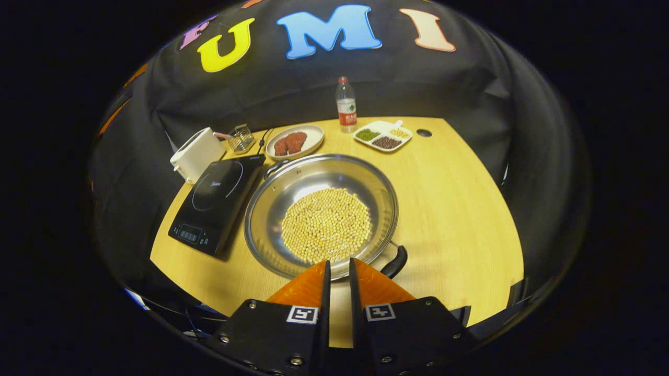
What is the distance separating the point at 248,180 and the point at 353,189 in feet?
0.88

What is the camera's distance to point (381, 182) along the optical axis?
0.968 ft

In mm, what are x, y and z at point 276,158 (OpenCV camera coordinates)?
(-183, -119, 494)

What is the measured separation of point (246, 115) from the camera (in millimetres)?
619

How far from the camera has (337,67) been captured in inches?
17.93

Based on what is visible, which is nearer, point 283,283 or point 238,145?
point 283,283

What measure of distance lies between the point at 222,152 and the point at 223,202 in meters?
0.42

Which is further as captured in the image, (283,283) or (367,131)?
(367,131)

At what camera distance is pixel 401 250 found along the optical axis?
0.20 m

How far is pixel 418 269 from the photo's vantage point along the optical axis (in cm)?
22.9

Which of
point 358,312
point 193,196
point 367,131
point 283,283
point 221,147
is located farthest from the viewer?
point 221,147

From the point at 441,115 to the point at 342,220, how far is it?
2.167 ft

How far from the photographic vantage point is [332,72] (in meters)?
0.48

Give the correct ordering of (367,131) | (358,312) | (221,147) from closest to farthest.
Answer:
(358,312) → (367,131) → (221,147)

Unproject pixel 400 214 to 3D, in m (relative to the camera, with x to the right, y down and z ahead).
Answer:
(0.130, 0.051, 0.314)

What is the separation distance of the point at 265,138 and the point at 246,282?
2.068 feet

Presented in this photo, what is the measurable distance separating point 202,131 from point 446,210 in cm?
90.5

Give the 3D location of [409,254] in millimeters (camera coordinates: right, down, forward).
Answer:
(129, 124, 253)

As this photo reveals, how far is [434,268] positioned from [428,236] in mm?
70

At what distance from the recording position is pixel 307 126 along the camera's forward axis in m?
0.60

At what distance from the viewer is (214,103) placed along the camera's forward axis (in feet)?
1.69

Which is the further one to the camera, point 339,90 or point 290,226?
point 339,90

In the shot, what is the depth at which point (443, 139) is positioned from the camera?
454 millimetres
